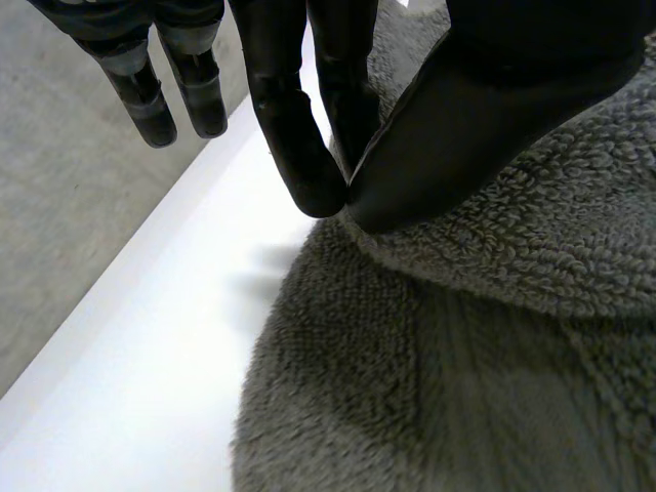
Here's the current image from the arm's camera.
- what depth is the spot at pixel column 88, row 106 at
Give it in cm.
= 49.7
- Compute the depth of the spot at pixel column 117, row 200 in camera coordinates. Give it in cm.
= 52.3
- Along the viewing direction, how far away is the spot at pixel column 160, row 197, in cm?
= 55.5
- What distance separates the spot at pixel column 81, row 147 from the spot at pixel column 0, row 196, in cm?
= 10.3
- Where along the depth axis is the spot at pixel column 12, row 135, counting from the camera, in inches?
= 17.8
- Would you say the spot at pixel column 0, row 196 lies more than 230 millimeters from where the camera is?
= yes
